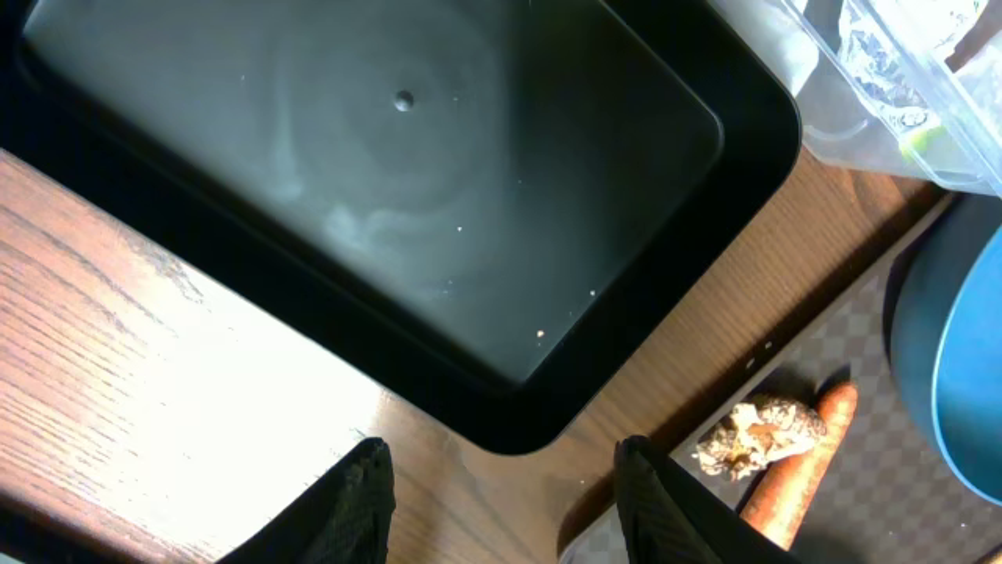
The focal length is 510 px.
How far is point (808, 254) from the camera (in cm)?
25.5
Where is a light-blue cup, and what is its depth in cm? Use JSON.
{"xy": [947, 312], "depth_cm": 22.8}
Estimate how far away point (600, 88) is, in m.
0.219
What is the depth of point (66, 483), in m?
0.244
